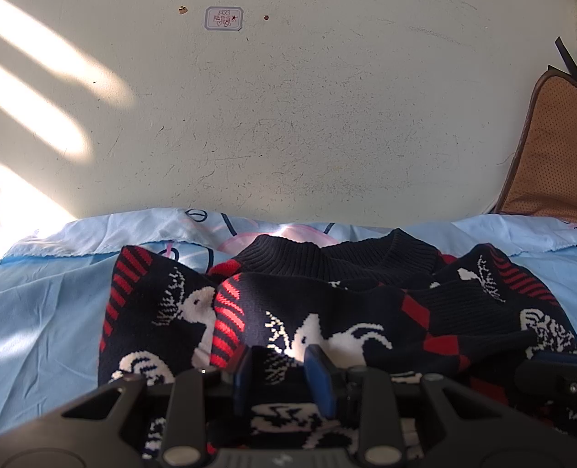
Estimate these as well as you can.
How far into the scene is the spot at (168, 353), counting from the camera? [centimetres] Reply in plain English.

The spot at (168, 353) has a depth from the camera of 16.1 centimetres.

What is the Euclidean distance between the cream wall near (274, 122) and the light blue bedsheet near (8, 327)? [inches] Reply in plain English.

The cream wall near (274, 122) and the light blue bedsheet near (8, 327) sit about 11.8 inches from each other.

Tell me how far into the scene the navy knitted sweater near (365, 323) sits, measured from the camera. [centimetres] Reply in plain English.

The depth of the navy knitted sweater near (365, 323) is 18.2 centimetres.

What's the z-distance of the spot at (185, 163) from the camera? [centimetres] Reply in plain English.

Along the camera's viewing axis, the spot at (185, 163) is 33.6 centimetres out.

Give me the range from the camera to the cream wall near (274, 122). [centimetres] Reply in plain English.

The camera sees the cream wall near (274, 122) at a depth of 33.3 centimetres.

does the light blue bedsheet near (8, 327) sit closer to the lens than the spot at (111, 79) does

Yes

